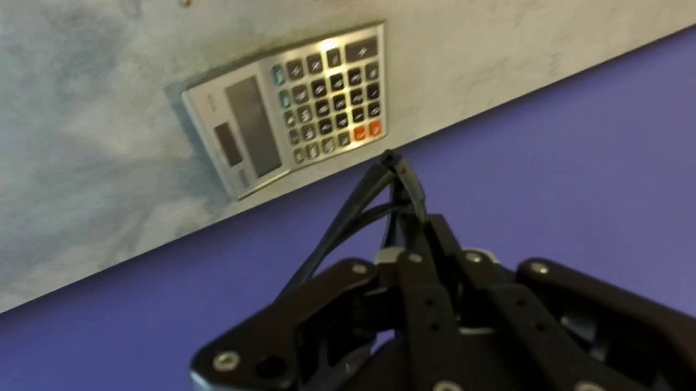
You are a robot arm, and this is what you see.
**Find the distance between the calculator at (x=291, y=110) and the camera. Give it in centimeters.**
Roughly 29.2 centimeters from the viewpoint.

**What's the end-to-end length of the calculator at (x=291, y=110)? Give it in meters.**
About 0.144 meters, I think.

